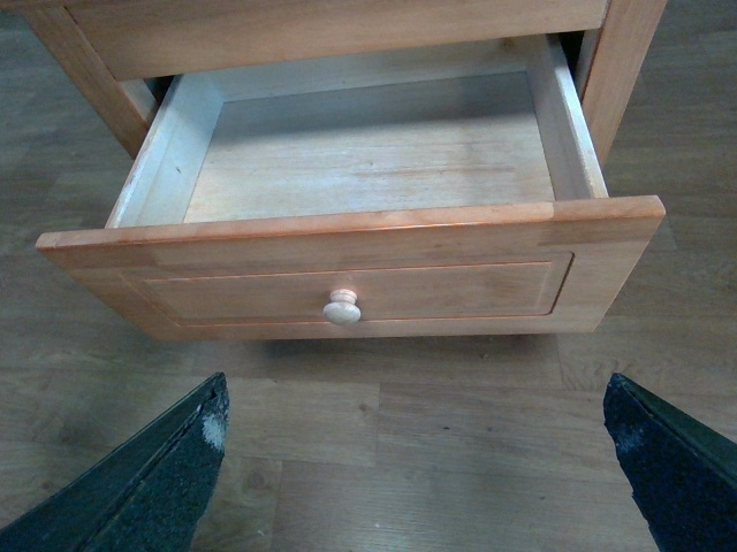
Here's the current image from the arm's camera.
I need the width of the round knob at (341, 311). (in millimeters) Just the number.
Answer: 20
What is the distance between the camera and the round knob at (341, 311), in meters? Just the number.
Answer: 0.301
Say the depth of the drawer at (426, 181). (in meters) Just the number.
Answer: 0.406
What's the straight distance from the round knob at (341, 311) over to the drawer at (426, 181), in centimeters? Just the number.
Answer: 16.6
